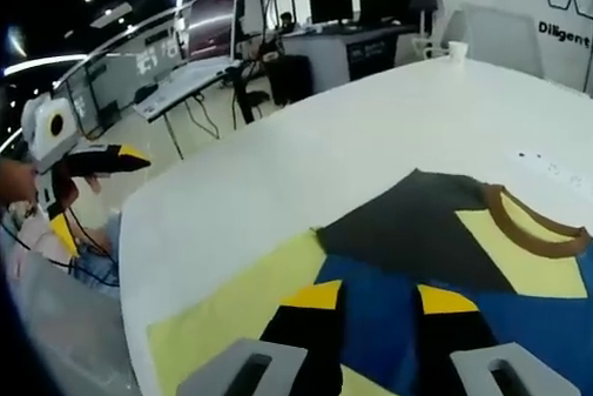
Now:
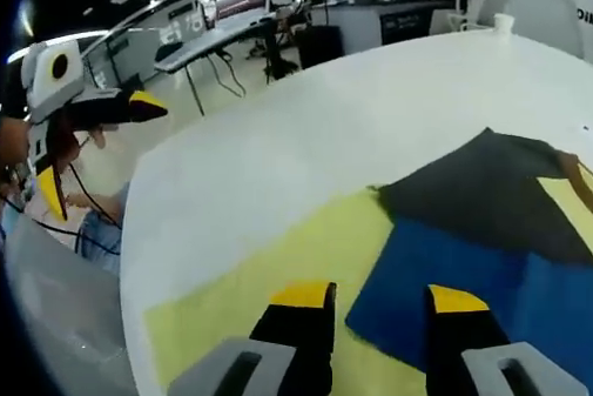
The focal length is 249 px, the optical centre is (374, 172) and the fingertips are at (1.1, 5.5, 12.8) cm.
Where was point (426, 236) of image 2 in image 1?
[350, 268]
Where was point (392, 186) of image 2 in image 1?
[327, 228]
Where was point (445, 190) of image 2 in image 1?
[369, 230]
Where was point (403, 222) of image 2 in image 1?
[333, 260]
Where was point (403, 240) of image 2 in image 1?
[332, 272]
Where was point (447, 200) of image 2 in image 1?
[370, 238]
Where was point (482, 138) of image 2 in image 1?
[409, 178]
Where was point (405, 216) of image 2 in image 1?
[337, 254]
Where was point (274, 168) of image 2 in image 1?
[240, 212]
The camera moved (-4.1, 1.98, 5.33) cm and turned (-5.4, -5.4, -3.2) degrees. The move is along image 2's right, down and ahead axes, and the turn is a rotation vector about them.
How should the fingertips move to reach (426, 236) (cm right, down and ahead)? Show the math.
In image 1: (350, 268)
Lens distortion: small
Without the rotation = (350, 268) rotated by (5.4, 5.4, 3.2) degrees = (369, 241)
Shift in x = 369 - 426 = -57 px
Pixels from centre = 369 - 374 = -5 px
Depth = (focal length * move right - pixels from centre * move ahead) / shift = (249 * (-4.1) - (-5) * 5.33) / (-57) = (-1020.9 - (-26.65)) / (-57) = -994.25 / (-57) = 17.4 cm
Right of the camera = (x - centre x) * depth / focal length = (426 - 374) * 17.4 / 249 = 3.6 cm
Down from the camera = (y - centre y) * depth / focal length = (236 - 172) * 17.4 / 249 = 4.5 cm
From the fingertips = (right, down, depth) - fingertips = (3.6, 4.5, 17.4) - (1.1, 5.5, 12.8) = (2.5, -1.0, 4.6) cm
Between the fingers? no
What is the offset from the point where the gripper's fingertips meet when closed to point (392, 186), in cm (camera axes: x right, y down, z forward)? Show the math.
In image 1: (327, 228)
Lens distortion: small
Without the rotation = (327, 228) rotated by (5.4, 5.4, 3.2) degrees = (349, 201)
Shift in x = 349 - 392 = -43 px
Pixels from centre = 349 - 374 = -25 px
Depth = (focal length * move right - pixels from centre * move ahead) / shift = (249 * (-4.1) - (-25) * 5.33) / (-43) = (-1020.9 - (-133.25)) / (-43) = -887.65 / (-43) = 20.6 cm
Right of the camera = (x - centre x) * depth / focal length = (392 - 374) * 20.6 / 249 = 1.5 cm
Down from the camera = (y - centre y) * depth / focal length = (186 - 172) * 20.6 / 249 = 1.2 cm
From the fingertips = (right, down, depth) - fingertips = (1.5, 1.2, 20.6) - (1.1, 5.5, 12.8) = (0.4, -4.3, 7.8) cm
Between the fingers? no
